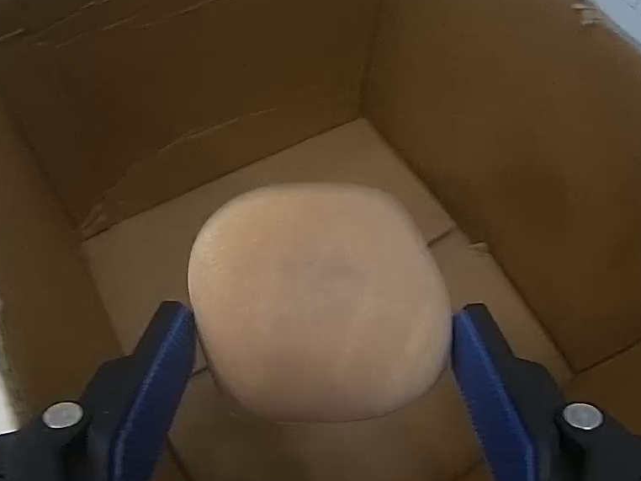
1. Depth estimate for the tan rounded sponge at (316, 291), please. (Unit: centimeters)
about 11.6 cm
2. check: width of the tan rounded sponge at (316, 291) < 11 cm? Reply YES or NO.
YES
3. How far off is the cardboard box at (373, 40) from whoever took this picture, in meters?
about 0.383 m
